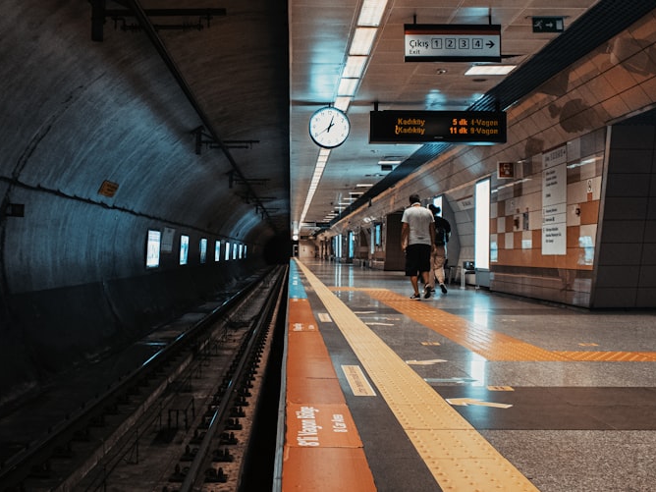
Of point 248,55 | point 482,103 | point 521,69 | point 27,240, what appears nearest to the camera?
point 27,240

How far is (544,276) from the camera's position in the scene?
469 inches

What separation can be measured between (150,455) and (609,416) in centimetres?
315

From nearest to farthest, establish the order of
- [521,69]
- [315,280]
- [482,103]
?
[521,69] → [482,103] → [315,280]

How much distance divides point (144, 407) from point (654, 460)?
14.0 ft

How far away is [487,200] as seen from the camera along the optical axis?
15.6 metres

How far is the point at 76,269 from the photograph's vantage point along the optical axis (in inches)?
333

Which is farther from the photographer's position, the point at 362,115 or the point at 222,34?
the point at 362,115

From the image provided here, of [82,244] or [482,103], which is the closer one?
[82,244]

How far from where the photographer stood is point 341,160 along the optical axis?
18874mm

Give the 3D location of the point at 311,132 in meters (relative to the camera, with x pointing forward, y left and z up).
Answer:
(11.30, 0.31, 2.13)

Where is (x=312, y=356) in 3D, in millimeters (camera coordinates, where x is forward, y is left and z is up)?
(5236, 137, -960)

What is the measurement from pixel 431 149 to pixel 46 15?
1377 centimetres

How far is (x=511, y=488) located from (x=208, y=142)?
9.71 metres

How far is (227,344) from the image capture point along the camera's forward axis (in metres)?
10.2

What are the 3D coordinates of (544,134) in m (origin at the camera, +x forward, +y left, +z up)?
(11.61, -4.01, 2.08)

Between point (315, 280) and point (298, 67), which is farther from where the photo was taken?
point (315, 280)

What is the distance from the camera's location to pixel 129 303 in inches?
416

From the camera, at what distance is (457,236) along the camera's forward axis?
63.3 ft

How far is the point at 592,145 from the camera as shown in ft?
33.3

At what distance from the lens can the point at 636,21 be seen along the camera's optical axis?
7.84m

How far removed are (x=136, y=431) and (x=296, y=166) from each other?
48.8 ft

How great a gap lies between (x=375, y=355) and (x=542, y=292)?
24.9ft
